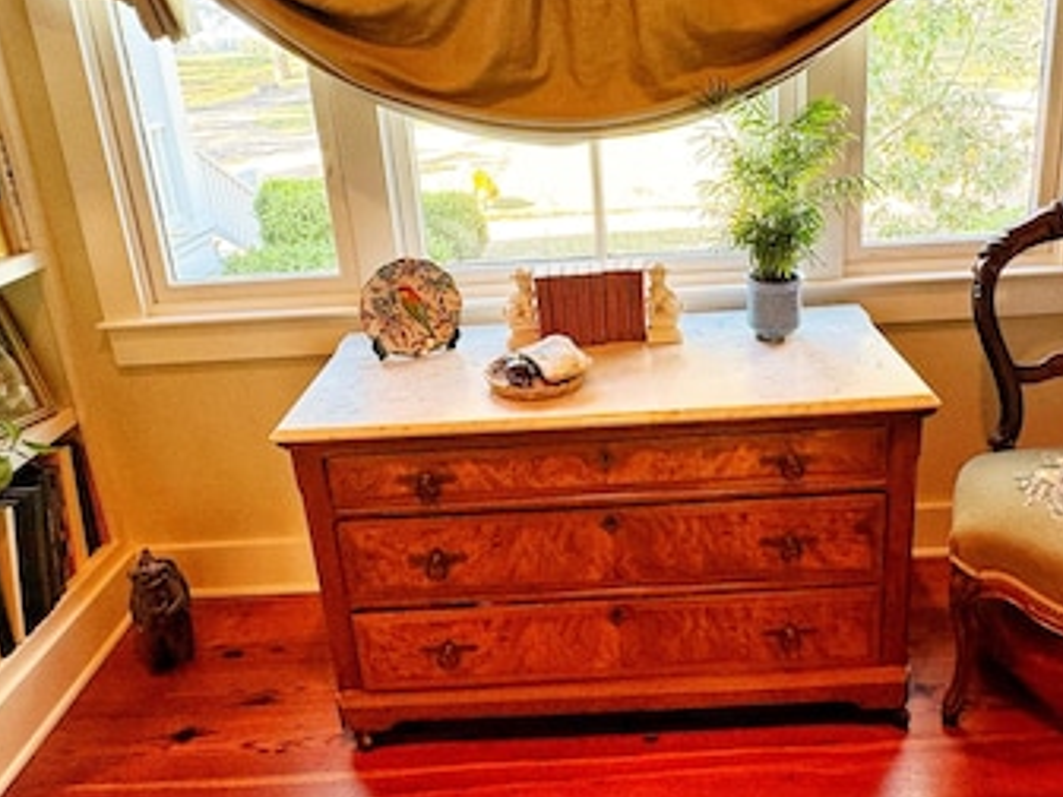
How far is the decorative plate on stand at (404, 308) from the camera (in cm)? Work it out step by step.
Opposite edges: (410, 257), (410, 358)
True span ≈ 21.3 cm
Span in the image = 358 - 257 = 101 px
Focal length ≈ 820 px
Depth = focal length × true span / span in the image = 820 × 21.3 / 101 = 172.9 cm
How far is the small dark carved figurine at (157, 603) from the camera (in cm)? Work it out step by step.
Opposite edges: (153, 551), (163, 673)
True span ≈ 27.2 cm
Span in the image = √((163 - 153)² + (673 - 551)²) = 122 px
Depth = focal length × true span / span in the image = 820 × 27.2 / 122 = 182.8 cm
